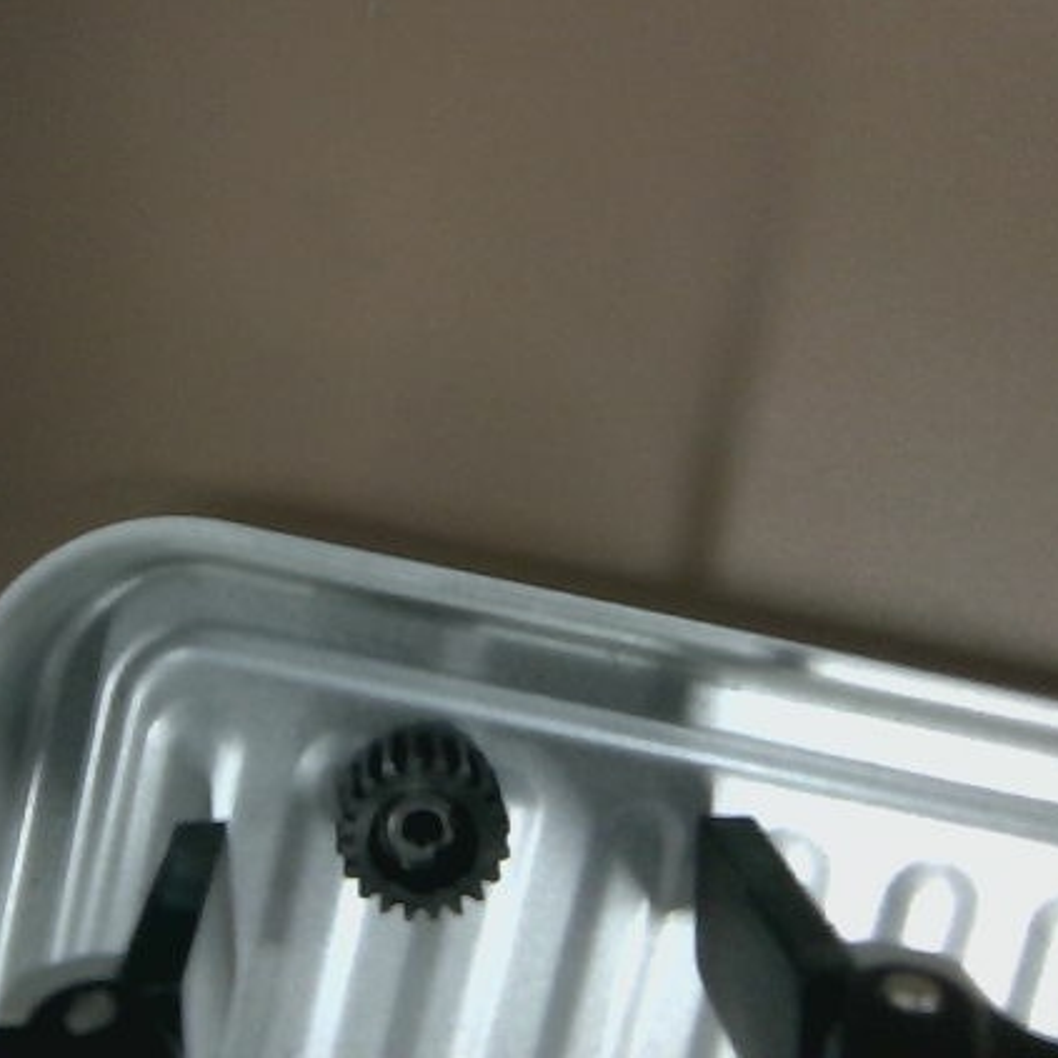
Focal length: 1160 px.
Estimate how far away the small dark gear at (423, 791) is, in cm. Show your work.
Real size: about 2.2 cm
Edges: (423, 724), (423, 911)
Size in the image = 911 - 724 = 187 px
Distance from the camera = focal length * real size / size in the image = 1160 * 2.2 / 187 = 13.6 cm
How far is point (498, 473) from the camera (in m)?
0.15
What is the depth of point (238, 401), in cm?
14.9
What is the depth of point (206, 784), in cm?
15.0
